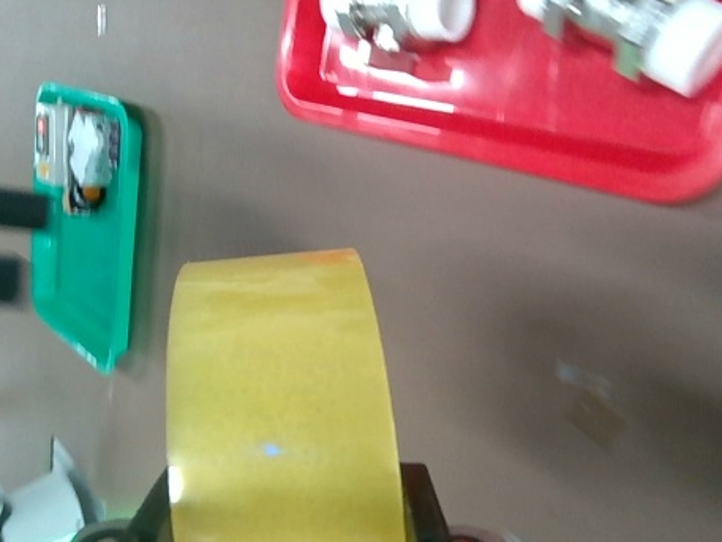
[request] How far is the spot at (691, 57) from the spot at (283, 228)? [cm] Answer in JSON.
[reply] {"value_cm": 34.6}
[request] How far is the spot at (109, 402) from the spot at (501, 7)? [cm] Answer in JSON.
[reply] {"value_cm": 69.8}
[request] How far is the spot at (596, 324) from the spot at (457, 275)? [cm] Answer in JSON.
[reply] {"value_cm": 9.9}
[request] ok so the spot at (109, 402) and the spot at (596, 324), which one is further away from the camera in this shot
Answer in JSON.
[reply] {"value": "spot at (109, 402)"}
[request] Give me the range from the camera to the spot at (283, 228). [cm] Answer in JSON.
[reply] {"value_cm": 54.1}
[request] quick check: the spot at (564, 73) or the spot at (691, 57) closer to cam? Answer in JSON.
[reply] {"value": "spot at (691, 57)"}
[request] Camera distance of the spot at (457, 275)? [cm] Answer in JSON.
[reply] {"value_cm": 42.4}
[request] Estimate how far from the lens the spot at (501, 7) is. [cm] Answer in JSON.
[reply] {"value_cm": 38.0}
